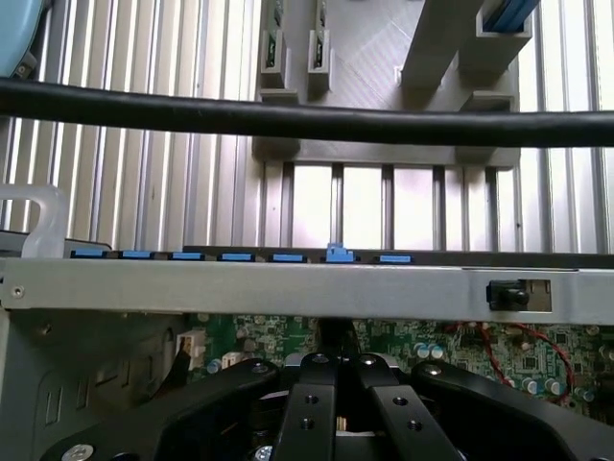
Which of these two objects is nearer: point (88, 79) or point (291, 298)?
point (291, 298)

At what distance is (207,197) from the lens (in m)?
0.302

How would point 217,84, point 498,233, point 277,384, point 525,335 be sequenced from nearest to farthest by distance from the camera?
1. point 277,384
2. point 525,335
3. point 498,233
4. point 217,84

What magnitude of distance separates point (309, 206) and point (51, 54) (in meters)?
0.263

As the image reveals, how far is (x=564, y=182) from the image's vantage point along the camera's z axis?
288 millimetres

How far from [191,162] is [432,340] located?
0.229 m

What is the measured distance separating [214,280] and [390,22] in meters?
0.280

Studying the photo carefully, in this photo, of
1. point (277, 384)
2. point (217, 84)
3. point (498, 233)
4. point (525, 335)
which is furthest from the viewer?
point (217, 84)

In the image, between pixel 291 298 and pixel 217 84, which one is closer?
pixel 291 298

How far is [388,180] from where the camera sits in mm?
298

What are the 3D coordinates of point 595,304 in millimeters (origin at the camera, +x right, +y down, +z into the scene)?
(89, 21, 114)

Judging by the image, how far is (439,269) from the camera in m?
0.118

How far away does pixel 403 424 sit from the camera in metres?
0.078

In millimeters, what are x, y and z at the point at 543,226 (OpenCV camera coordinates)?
(180, -7, 285)

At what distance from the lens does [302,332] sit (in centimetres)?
26.9

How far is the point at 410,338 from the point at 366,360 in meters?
0.157

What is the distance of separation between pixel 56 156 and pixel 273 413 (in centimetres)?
31.1

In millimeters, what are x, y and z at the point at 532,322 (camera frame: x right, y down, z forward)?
(70, 27, 116)

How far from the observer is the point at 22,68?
1.026ft

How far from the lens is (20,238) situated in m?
0.206

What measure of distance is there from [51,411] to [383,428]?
142 millimetres

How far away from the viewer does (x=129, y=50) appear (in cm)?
32.1
